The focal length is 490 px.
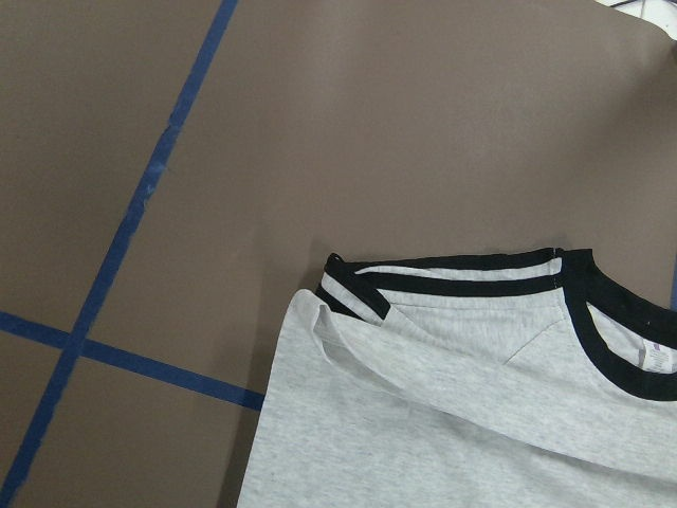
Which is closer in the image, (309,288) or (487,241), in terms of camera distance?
(309,288)

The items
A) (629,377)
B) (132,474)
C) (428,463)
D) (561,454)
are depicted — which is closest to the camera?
(132,474)

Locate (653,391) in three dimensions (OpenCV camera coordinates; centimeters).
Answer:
(23.1, 9.9, 36.0)

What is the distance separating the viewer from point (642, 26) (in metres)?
0.429

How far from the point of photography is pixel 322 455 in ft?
0.977

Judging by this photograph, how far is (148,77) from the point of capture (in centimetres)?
32.0

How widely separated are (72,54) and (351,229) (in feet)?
0.690

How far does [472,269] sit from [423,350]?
6.9 cm

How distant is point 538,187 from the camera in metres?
0.372

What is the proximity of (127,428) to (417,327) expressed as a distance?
0.186 m

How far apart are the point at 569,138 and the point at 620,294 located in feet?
0.416

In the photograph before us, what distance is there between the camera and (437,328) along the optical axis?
1.091 feet

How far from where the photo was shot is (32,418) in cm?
26.9

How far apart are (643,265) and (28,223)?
1.408ft

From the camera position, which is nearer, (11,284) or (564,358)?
(11,284)

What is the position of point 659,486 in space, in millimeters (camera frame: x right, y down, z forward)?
(228, 163, 347)

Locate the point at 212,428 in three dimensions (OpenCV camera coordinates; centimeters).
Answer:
(-7.5, 10.1, 28.9)

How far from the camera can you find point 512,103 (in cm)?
38.1

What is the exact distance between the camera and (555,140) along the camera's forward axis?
38.4 cm

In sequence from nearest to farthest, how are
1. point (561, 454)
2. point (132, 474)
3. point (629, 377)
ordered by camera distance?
1. point (132, 474)
2. point (561, 454)
3. point (629, 377)

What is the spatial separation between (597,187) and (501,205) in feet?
0.284

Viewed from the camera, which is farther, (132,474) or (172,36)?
(172,36)

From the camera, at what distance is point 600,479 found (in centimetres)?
33.7
